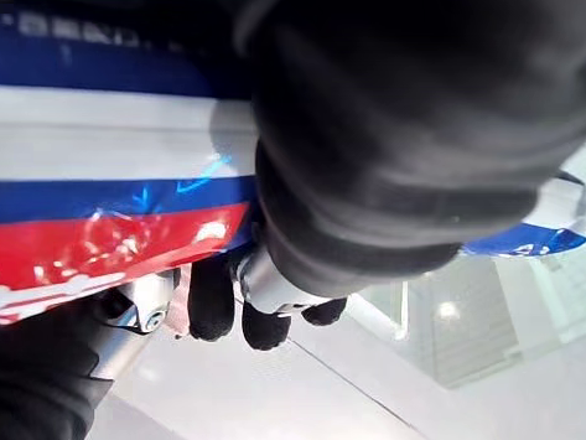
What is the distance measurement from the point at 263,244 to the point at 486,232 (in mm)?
45

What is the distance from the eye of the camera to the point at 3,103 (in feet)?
0.185

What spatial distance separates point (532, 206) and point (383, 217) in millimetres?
31

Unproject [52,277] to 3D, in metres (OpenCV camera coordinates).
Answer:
(-0.049, 0.012, 0.072)

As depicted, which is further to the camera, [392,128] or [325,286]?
[325,286]

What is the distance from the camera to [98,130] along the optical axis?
0.214 feet

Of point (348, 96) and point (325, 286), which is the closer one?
point (348, 96)

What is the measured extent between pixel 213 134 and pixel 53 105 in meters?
0.028

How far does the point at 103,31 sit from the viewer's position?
8.9 centimetres

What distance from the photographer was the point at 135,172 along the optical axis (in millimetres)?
70

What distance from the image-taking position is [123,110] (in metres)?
0.065

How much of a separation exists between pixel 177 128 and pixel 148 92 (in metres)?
0.029

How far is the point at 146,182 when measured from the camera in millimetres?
72

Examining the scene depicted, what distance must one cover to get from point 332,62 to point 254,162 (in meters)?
0.027

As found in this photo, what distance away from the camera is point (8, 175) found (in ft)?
0.196

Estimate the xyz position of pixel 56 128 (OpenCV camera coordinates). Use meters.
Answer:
(-0.040, -0.015, 0.062)

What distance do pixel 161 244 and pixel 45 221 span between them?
0.022 metres

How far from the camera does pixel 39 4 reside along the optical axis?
0.080 m

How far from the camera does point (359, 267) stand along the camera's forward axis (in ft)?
0.244

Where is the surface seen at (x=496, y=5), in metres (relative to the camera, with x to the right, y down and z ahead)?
(0.024, -0.025, 0.049)
